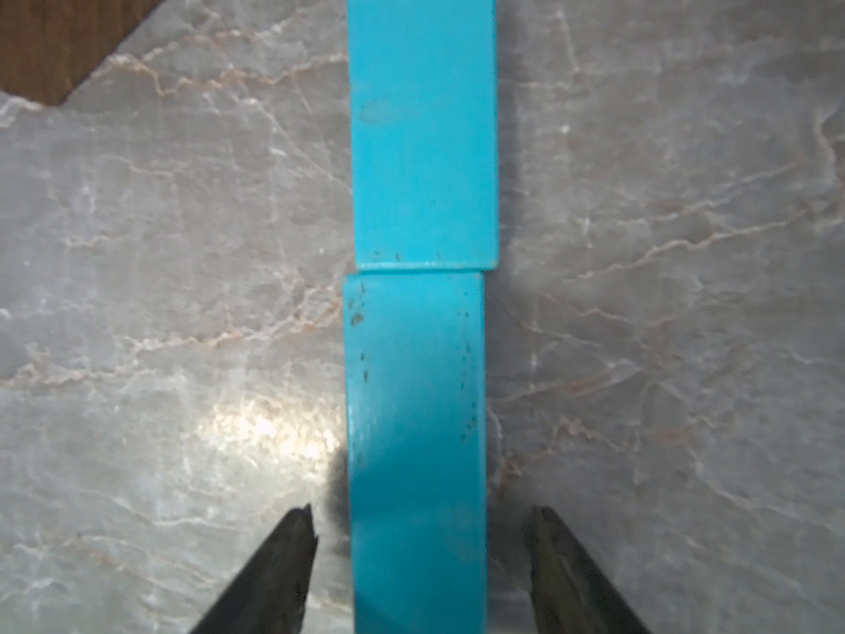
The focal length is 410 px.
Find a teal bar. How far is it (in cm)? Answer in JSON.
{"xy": [415, 367], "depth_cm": 8.1}
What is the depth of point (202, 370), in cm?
10.7
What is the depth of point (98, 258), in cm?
11.0
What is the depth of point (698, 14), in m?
0.09
